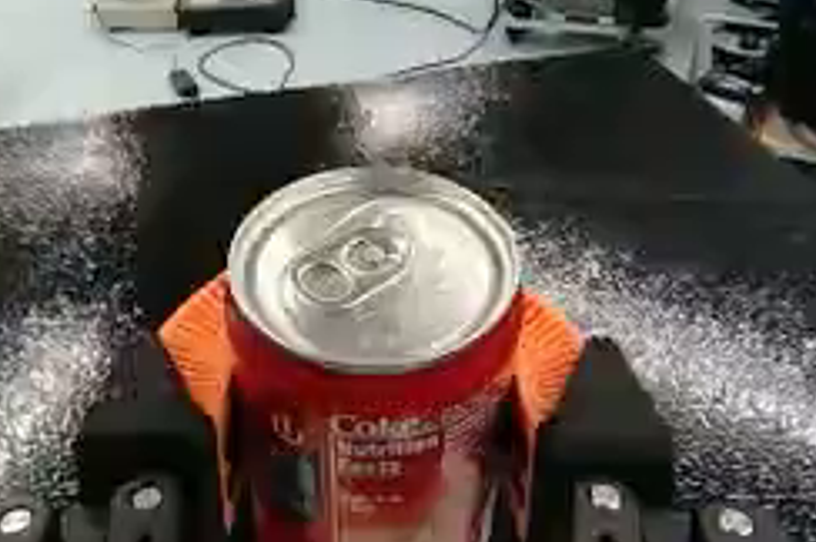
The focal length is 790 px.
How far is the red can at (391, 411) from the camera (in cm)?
15.2
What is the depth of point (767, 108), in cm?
128.3
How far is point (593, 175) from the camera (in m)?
0.41
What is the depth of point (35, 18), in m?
2.44
